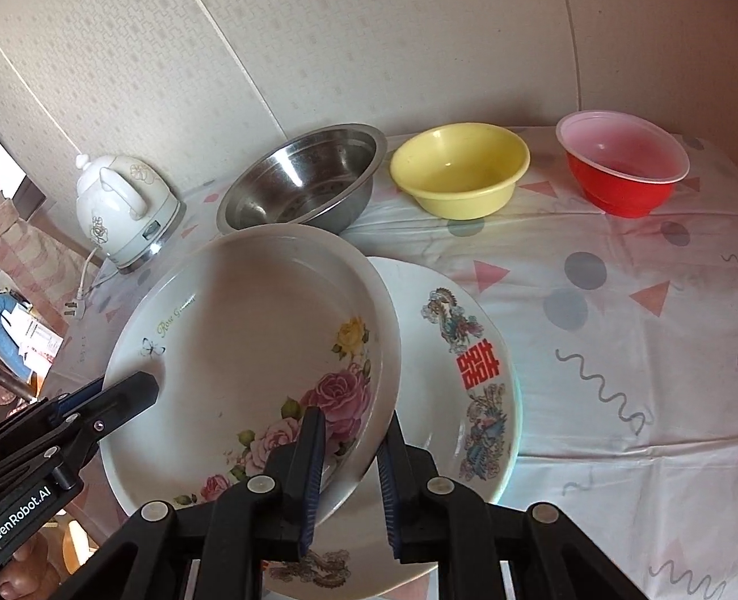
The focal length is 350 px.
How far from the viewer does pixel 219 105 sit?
0.399 meters

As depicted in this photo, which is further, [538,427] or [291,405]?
[538,427]

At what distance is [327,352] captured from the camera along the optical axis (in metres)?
0.144

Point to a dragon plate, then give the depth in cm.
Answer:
(465,371), 16.6 cm

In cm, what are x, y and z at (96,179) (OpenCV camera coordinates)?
(-38.2, -18.2, 36.1)

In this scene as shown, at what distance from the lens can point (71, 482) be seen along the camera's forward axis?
3.09 inches

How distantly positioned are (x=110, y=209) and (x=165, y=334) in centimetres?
35.7

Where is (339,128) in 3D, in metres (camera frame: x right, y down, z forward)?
(-0.029, -0.182, 0.336)

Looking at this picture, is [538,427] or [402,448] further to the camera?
[538,427]

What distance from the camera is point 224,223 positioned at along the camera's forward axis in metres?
0.298

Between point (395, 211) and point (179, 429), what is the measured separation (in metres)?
0.243

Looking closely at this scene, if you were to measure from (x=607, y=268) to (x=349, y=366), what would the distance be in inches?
7.44

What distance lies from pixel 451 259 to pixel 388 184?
124mm

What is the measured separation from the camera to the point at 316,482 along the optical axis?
80 millimetres

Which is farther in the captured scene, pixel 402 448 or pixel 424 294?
pixel 424 294

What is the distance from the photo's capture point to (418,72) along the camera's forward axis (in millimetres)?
344

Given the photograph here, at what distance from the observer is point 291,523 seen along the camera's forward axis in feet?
0.213

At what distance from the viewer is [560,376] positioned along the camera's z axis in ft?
0.567

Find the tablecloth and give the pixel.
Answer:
(669, 382)
